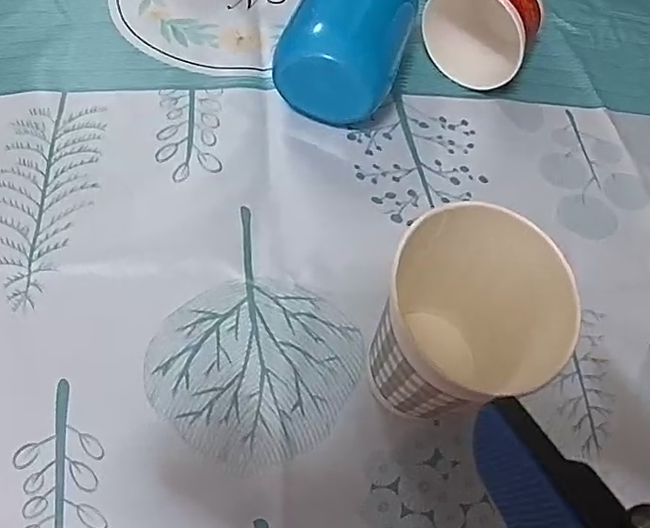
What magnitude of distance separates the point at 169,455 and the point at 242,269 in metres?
0.099

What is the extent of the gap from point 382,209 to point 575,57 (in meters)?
0.241

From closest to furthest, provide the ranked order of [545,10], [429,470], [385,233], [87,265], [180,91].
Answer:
[429,470] → [87,265] → [385,233] → [180,91] → [545,10]

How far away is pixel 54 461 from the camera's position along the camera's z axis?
0.228 meters

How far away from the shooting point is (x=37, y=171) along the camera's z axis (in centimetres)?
29.8

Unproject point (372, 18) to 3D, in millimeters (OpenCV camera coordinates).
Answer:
(31, -142, 315)

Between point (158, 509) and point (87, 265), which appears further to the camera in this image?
point (87, 265)

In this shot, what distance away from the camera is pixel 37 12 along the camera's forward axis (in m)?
0.363

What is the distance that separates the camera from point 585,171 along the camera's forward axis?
1.166 feet

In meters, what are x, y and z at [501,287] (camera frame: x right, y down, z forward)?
(0.073, 0.010, 0.230)

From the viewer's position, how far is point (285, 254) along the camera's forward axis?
0.295 metres

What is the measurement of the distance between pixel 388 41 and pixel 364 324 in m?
0.164

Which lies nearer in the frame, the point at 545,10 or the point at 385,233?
the point at 385,233

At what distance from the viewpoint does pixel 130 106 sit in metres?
0.329

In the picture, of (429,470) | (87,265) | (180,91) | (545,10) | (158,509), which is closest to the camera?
(158,509)

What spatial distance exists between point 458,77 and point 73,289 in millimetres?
280

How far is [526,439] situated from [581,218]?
0.884ft

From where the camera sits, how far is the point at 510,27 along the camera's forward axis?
0.327 metres

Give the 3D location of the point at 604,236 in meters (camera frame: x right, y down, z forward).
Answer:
(0.176, -0.014, 0.331)

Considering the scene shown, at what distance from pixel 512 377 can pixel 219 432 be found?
0.419 feet

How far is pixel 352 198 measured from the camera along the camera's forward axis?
31.8 cm

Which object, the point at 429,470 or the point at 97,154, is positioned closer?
the point at 429,470

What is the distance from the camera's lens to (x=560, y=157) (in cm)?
35.8
